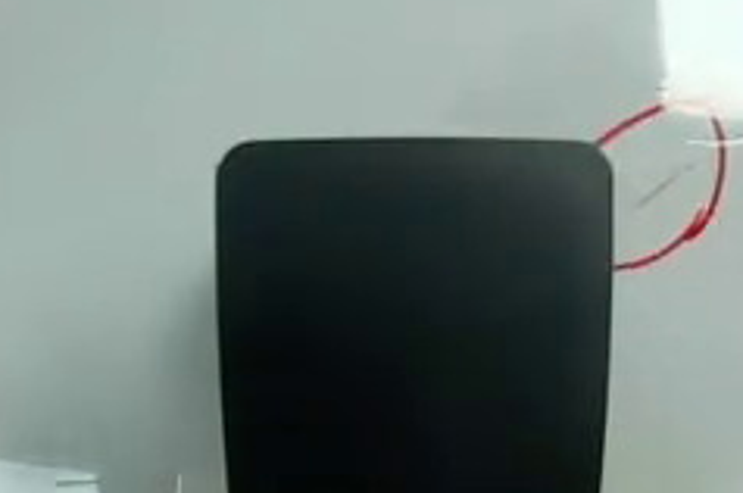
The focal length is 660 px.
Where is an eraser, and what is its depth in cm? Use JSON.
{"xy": [416, 482], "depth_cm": 8.3}
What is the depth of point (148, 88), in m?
0.14
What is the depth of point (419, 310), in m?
0.08
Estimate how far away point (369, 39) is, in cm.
13.1
